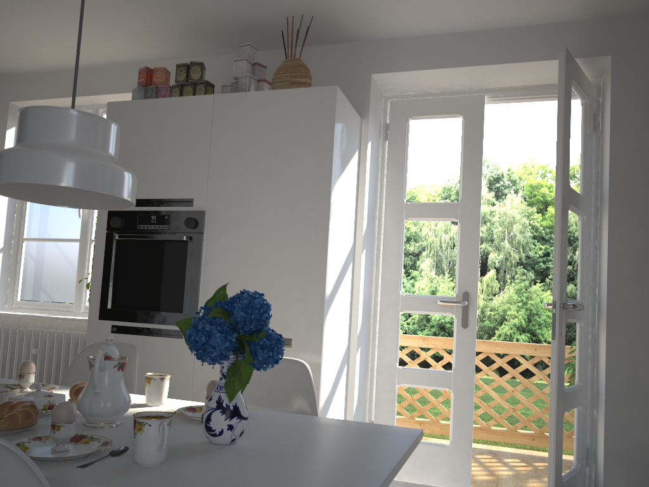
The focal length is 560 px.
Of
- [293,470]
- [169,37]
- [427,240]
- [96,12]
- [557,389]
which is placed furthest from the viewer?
[427,240]

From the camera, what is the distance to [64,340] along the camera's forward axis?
11.8 ft

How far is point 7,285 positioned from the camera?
164 inches

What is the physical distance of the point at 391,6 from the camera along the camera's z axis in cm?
293

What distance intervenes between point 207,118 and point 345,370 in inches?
61.2

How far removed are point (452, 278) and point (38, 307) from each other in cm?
924

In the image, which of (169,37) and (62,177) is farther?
(169,37)

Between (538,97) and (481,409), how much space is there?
309cm

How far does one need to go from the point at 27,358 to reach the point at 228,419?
3.03 m

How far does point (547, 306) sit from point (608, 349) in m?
0.39

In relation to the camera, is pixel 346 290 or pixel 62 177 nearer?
pixel 62 177

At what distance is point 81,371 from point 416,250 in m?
10.3

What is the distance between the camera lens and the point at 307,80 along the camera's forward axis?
9.52 ft

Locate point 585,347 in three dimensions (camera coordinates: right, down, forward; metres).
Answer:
(1.40, 0.44, 3.01)

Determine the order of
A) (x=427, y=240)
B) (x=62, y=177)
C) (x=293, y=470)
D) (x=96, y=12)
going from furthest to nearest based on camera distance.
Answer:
(x=427, y=240) → (x=96, y=12) → (x=62, y=177) → (x=293, y=470)

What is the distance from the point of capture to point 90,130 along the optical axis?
58.2 inches

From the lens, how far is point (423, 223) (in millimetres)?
12169

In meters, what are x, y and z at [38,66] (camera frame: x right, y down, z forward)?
(-2.02, -1.40, 3.97)

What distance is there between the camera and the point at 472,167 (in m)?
3.37

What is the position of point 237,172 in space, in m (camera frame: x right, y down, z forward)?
(-0.45, -0.48, 2.92)

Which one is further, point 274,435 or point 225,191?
point 225,191

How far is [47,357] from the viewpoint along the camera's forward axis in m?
3.63

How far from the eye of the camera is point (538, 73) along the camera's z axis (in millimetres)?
3143
